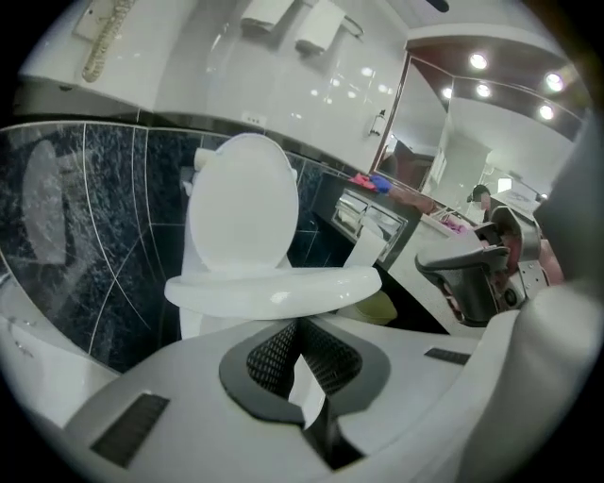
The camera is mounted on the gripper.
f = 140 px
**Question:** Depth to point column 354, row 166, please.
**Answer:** 778mm

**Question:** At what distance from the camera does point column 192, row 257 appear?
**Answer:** 453mm

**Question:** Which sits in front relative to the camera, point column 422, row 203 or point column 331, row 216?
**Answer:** point column 422, row 203

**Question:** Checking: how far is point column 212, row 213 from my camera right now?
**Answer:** 377mm

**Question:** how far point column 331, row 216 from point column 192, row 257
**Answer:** 623mm

